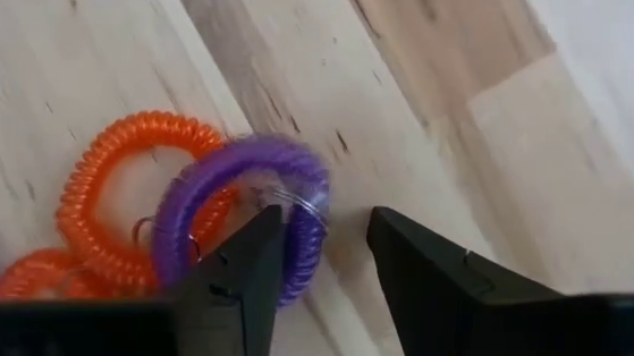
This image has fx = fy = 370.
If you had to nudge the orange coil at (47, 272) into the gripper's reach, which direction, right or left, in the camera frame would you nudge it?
right
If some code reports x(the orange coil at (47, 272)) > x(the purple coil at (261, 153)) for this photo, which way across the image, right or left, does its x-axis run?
left
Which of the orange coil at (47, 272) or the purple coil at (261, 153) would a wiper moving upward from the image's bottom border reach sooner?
the orange coil
